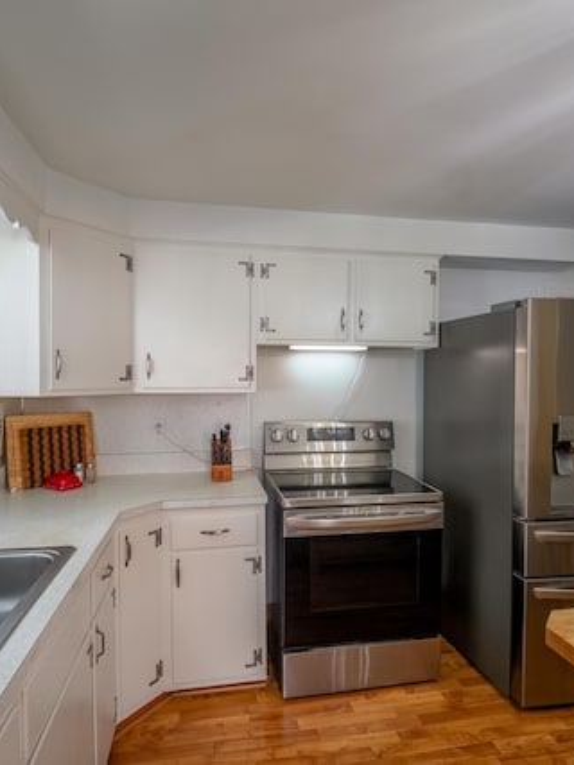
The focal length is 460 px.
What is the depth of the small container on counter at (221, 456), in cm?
245.5
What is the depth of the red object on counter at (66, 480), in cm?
214.7
